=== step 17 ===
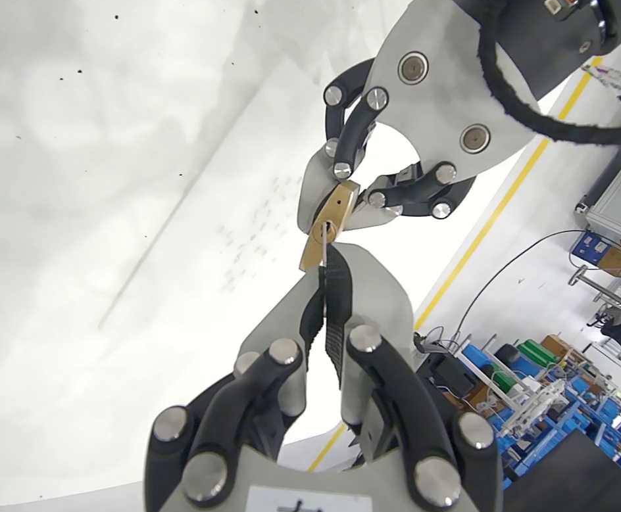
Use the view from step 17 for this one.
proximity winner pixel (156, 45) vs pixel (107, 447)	Pixel (156, 45).
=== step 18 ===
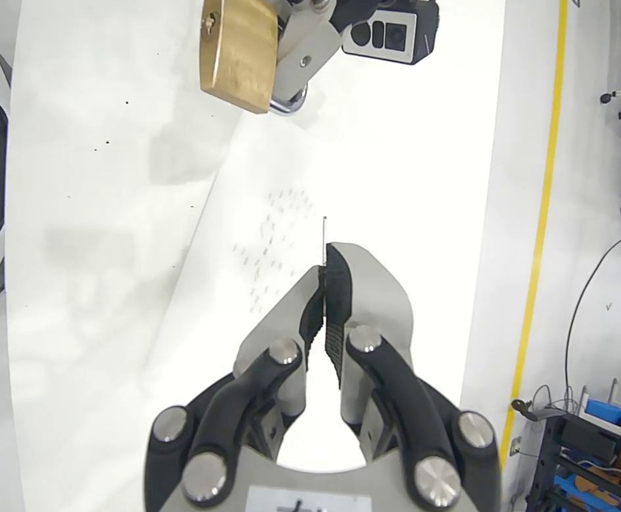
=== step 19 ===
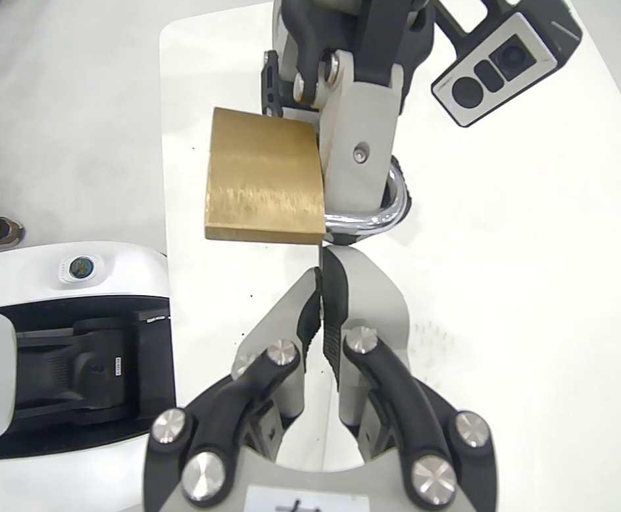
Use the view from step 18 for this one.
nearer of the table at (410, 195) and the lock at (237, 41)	The lock.
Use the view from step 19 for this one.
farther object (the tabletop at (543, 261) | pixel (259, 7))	Pixel (259, 7).
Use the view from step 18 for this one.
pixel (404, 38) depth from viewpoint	8.4 in.
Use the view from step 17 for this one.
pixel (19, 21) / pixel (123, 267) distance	7.2 in.
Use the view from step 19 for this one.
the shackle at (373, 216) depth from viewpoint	4.1 in.
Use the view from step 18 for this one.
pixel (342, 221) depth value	15.2 in.
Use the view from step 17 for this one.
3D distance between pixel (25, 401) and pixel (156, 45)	14.2 in.
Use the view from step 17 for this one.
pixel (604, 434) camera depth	169.4 in.
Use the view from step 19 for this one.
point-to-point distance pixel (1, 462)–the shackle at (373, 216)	36.1 in.
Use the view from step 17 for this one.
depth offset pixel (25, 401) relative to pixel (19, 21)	5.2 in.
